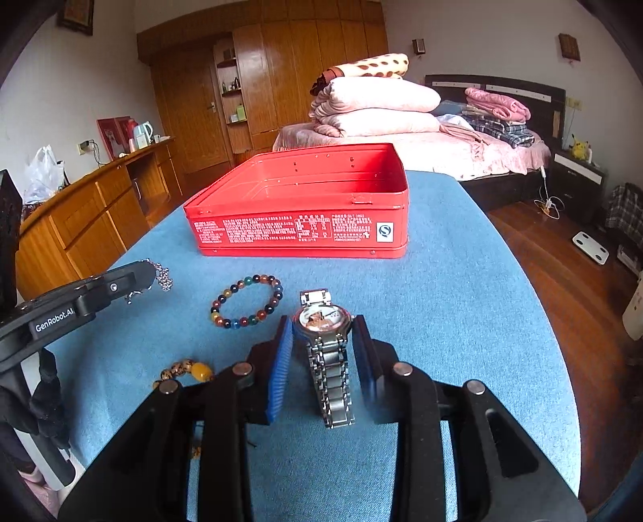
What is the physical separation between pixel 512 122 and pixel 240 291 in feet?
5.898

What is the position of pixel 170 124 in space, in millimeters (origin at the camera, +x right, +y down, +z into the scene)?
(-2366, -2165, 2856)

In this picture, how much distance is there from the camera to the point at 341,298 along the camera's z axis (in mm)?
201

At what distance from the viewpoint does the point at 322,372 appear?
11.3 cm

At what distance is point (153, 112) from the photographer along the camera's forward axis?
243.9cm

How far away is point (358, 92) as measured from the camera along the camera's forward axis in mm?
944

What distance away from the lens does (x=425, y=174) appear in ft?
1.398

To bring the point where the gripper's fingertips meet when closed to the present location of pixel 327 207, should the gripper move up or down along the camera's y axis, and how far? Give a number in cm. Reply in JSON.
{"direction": "up", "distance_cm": 8.6}

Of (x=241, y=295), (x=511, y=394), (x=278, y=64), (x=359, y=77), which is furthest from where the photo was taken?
(x=278, y=64)

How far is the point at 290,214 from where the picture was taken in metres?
0.226

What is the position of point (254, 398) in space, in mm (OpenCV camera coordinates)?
(-21, 43, 68)

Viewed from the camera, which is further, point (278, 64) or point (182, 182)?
point (278, 64)

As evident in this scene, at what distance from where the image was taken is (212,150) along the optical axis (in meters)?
3.317

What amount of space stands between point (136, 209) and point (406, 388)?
1546 millimetres

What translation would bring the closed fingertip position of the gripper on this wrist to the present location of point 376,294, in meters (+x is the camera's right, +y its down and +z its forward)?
(0.043, -0.011, 0.070)

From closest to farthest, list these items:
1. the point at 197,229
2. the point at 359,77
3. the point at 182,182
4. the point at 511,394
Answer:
the point at 511,394, the point at 197,229, the point at 359,77, the point at 182,182

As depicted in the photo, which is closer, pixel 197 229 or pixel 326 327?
pixel 326 327

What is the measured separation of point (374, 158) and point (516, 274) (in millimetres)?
289

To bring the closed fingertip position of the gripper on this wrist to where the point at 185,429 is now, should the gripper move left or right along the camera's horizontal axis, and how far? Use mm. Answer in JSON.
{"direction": "left", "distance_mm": 44}

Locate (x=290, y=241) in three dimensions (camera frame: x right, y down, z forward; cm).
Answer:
(-3.2, -2.2, 24.6)

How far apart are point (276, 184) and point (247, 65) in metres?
3.254

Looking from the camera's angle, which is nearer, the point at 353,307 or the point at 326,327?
the point at 326,327

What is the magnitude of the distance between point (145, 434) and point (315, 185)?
434 mm

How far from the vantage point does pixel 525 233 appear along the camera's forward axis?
1090 mm

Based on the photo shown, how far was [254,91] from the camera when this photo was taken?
2630 millimetres

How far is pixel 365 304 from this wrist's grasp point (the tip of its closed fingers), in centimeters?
7.2

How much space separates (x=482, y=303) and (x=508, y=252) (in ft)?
0.317
